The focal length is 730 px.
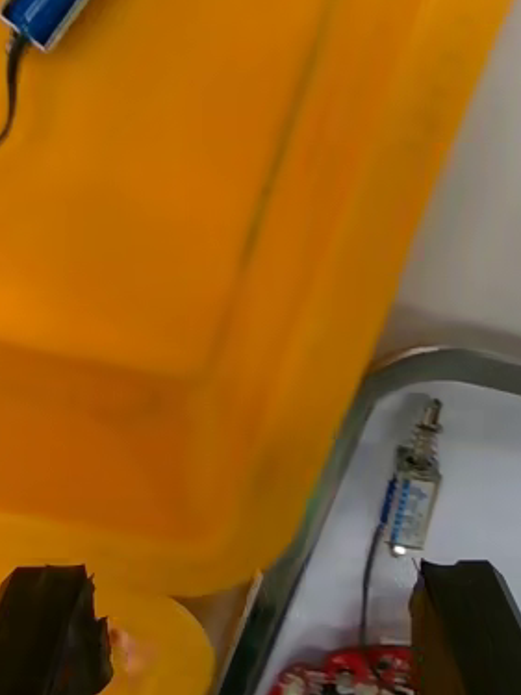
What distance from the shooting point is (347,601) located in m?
0.286

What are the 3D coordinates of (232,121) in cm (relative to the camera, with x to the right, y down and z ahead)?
(-0.8, -6.2, 19.5)

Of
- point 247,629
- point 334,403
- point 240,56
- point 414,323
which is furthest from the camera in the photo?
point 247,629

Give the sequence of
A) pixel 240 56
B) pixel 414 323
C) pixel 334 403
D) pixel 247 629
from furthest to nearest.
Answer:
pixel 247 629
pixel 414 323
pixel 240 56
pixel 334 403

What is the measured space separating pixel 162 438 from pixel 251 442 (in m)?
0.043

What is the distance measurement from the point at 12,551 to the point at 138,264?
0.274 feet

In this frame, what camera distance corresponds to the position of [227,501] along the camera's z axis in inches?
7.14

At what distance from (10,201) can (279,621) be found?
0.560 ft

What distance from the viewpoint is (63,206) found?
203 millimetres

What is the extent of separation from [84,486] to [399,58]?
0.124 m

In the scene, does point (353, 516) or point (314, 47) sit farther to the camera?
point (353, 516)

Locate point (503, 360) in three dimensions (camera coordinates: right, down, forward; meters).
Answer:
(0.068, 0.003, 0.207)

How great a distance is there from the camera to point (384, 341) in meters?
0.235

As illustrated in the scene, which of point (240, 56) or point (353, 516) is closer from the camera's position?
point (240, 56)

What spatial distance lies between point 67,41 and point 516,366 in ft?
0.497

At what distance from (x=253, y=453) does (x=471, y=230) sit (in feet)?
0.331

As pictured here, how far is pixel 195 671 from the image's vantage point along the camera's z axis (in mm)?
201

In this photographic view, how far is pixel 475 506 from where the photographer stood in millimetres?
269

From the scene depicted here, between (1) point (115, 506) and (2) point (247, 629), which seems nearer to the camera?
(1) point (115, 506)

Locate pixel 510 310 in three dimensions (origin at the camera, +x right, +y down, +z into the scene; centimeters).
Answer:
(8.0, -1.2, 23.3)

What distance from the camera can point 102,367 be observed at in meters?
0.226

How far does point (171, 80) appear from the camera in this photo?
0.619 feet

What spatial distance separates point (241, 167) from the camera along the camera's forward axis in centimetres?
20.2
